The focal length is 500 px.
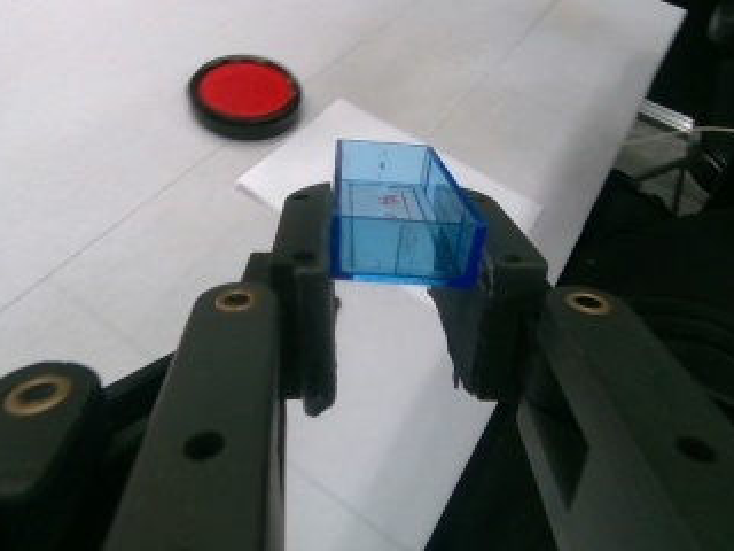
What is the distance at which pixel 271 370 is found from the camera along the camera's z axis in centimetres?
6.4

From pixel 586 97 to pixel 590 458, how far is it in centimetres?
37.9

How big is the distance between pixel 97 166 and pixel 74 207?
0.101 feet

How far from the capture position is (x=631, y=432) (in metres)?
0.055

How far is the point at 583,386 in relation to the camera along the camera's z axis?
67mm

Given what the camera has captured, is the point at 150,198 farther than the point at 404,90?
No

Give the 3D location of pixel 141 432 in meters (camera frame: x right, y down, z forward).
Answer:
(-0.031, 0.022, 0.068)

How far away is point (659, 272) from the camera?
0.940 ft

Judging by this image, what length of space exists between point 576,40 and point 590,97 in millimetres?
84

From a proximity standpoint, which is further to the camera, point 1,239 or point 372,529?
point 1,239

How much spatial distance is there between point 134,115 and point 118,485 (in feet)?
0.925

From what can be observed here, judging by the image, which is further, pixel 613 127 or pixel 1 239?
pixel 613 127

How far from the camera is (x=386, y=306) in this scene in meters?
0.244

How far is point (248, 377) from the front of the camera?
6.2 centimetres

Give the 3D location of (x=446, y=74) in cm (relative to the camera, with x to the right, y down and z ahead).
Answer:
(5.8, -14.7, 36.7)

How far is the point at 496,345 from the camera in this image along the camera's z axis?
0.298 feet

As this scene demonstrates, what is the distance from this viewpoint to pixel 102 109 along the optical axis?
0.956ft

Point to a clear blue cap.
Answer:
(404,219)
